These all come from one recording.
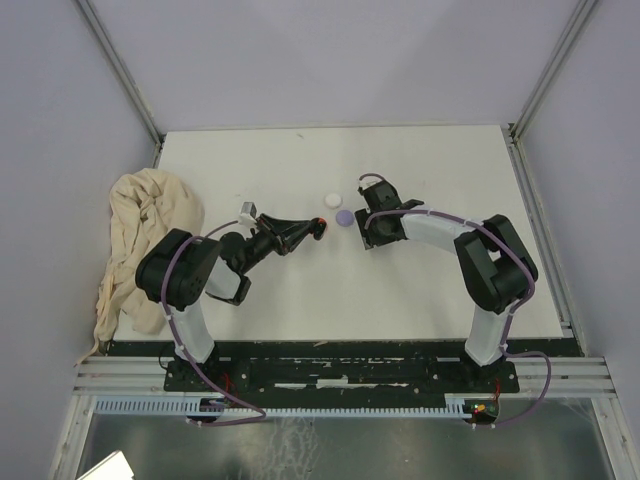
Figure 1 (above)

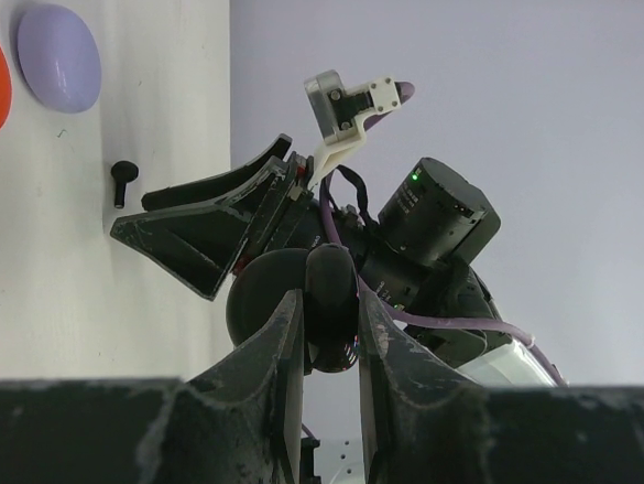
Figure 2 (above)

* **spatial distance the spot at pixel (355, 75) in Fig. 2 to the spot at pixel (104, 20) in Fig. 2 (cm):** 55.8
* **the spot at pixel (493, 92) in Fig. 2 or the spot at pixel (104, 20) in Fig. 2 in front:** spot at pixel (104, 20) in Fig. 2
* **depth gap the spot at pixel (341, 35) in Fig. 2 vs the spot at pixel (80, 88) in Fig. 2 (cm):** 55.2
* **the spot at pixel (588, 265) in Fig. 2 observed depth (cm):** 81.4
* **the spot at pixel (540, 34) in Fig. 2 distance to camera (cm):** 76.6
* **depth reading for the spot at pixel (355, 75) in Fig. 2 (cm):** 77.4
